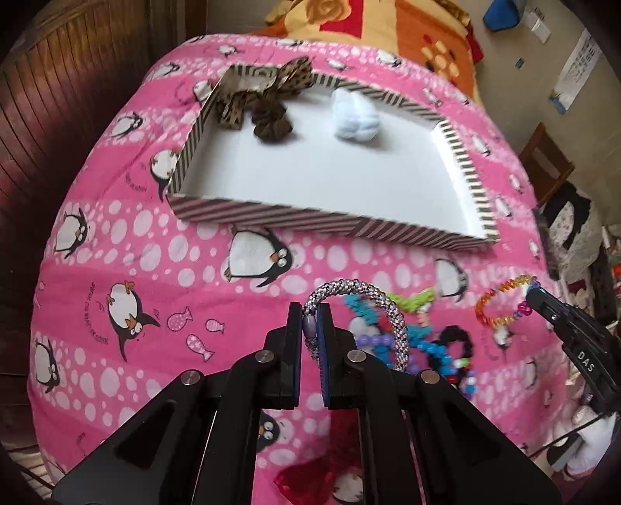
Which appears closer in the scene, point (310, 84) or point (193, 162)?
point (193, 162)

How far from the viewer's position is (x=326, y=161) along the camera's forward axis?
23.3 cm

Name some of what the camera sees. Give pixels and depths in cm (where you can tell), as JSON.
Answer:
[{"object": "silver-and-purple braided bracelet", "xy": [392, 310]}, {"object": "striped tray", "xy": [310, 219], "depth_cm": 17.5}, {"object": "fluffy blue scrunchie", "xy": [357, 116], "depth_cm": 22.9}, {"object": "pink penguin bedspread", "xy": [155, 272], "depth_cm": 15.8}, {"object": "leopard scrunchie", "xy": [268, 101], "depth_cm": 22.0}]

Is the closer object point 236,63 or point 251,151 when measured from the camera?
point 251,151

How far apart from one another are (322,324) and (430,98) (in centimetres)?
46.4

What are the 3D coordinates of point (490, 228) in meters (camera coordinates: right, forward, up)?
(0.213, 0.220, 0.031)

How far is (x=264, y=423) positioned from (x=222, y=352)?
5.9 centimetres

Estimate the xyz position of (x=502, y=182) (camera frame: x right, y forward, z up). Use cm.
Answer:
(36.7, 32.6, 13.7)

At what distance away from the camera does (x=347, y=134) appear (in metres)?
0.241

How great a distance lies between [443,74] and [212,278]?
0.615 metres

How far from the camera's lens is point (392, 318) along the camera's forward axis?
0.120 m

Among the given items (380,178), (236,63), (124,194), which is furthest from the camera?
(236,63)

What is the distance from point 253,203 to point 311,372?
125 millimetres

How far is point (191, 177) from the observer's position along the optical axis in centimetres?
18.3

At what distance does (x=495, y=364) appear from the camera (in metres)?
0.190

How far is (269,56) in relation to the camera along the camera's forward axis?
0.957 feet

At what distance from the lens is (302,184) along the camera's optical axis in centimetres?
21.6

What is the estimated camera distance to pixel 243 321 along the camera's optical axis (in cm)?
16.2
